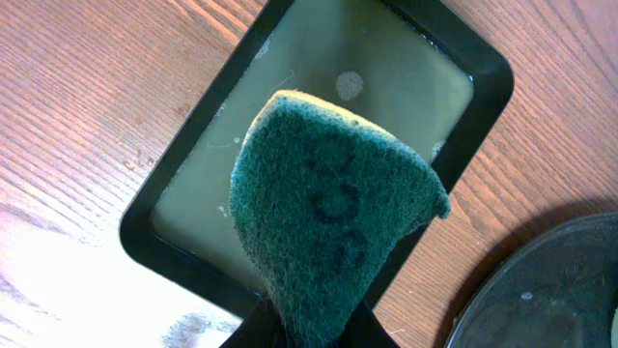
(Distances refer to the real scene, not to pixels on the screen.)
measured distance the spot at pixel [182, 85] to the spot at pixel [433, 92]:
8.0 inches.
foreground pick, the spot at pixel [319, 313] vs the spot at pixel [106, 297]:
The spot at pixel [319, 313].
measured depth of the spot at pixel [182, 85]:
9.3 inches.
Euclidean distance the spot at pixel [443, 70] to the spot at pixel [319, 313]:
10.3 inches.
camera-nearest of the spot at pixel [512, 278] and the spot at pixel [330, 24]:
The spot at pixel [330, 24].
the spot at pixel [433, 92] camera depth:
10.6 inches.
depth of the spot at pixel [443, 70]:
10.6 inches.
